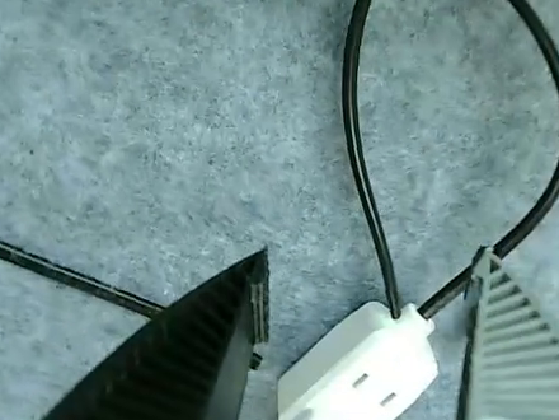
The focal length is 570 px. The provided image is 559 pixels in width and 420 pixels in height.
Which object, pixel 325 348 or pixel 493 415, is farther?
pixel 325 348

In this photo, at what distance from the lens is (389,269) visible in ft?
0.608

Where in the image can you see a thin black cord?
(351, 74)

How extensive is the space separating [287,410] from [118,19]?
0.136 metres

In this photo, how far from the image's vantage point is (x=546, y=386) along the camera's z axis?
0.086 m

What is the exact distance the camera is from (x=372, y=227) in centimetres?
18.2

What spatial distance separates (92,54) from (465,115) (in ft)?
0.373

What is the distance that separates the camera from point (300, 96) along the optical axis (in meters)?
0.173

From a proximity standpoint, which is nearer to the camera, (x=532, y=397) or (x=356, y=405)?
(x=532, y=397)

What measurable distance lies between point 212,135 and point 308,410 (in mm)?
96

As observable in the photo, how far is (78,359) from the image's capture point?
198 mm

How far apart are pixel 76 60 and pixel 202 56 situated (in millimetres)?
36

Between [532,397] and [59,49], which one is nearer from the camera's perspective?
[532,397]

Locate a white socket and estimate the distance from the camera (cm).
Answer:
(356,386), 19.1 cm

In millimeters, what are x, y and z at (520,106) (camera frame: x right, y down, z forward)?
(75, -32, 176)

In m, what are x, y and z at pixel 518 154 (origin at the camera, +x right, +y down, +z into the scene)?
(0.077, -0.018, 0.181)

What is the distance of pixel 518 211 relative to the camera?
188 mm

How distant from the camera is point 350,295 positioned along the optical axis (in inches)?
7.69

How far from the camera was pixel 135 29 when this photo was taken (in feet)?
0.542
